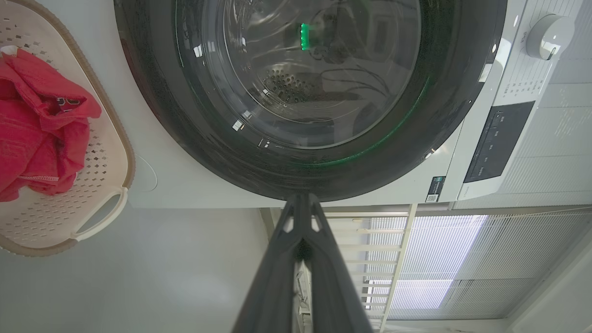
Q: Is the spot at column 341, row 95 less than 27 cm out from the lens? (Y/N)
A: N
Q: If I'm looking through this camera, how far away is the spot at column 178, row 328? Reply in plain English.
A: In camera coordinates, the spot at column 178, row 328 has a depth of 77.0 cm.
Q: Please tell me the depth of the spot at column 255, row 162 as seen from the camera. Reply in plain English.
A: The spot at column 255, row 162 appears at a camera distance of 44.2 cm.
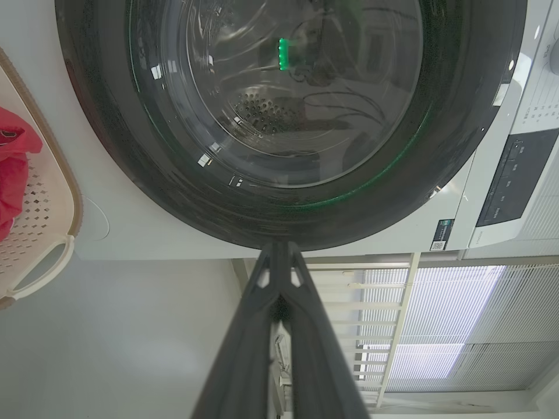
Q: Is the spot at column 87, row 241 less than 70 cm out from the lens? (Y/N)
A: Y
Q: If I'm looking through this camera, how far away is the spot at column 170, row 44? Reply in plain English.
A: In camera coordinates, the spot at column 170, row 44 has a depth of 39.0 cm.
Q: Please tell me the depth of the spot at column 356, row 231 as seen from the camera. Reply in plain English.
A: The spot at column 356, row 231 appears at a camera distance of 42.9 cm.
